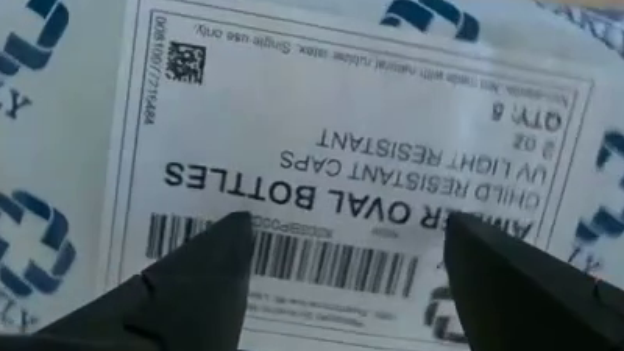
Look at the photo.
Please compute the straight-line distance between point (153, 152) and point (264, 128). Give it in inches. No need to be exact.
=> around 1 inch
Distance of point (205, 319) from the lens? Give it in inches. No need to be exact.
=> around 3 inches
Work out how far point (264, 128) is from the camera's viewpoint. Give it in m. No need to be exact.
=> around 0.11 metres
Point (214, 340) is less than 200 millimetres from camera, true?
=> yep
